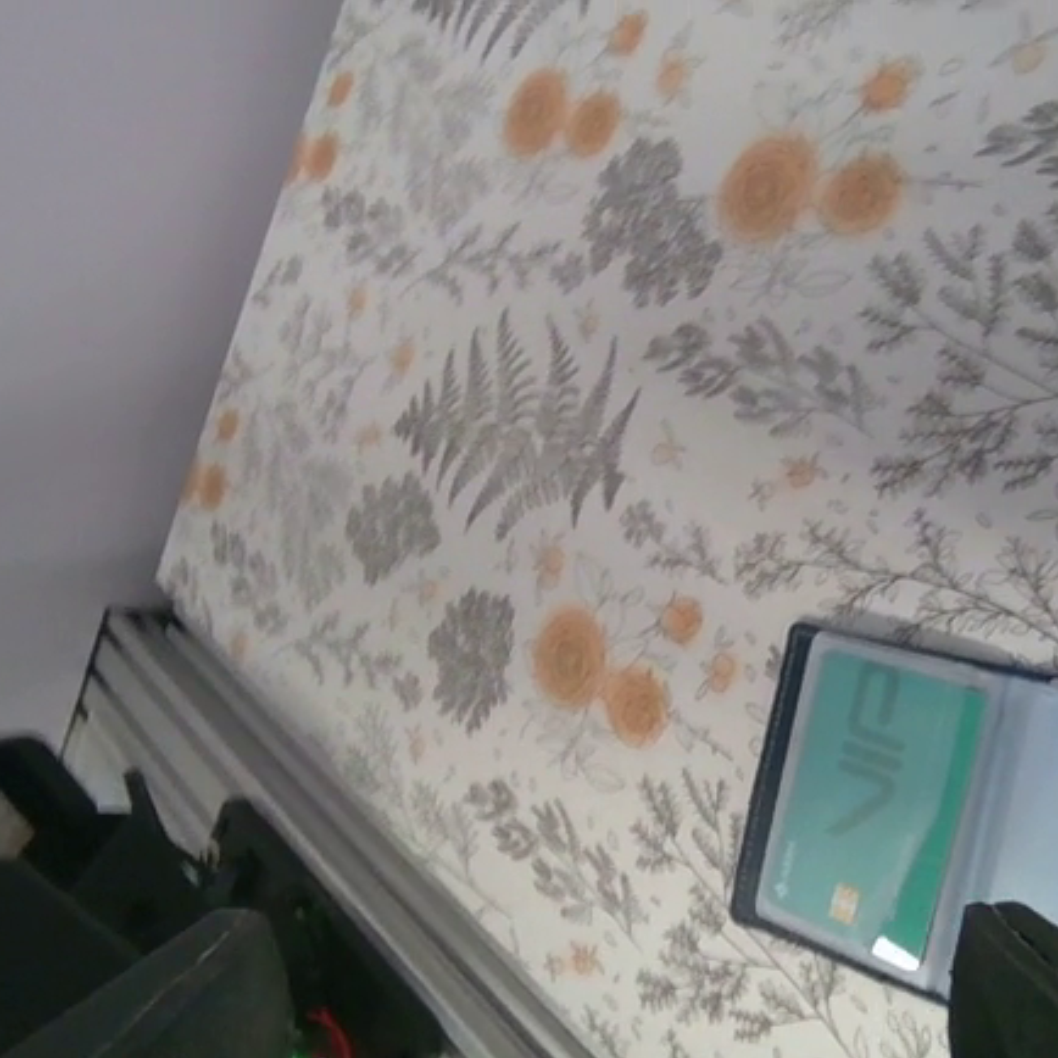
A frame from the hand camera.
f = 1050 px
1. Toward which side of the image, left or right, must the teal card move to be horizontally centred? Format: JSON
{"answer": "left"}
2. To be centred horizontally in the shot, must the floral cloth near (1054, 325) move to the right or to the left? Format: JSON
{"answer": "left"}
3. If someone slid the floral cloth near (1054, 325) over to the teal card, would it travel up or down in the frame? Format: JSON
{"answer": "down"}
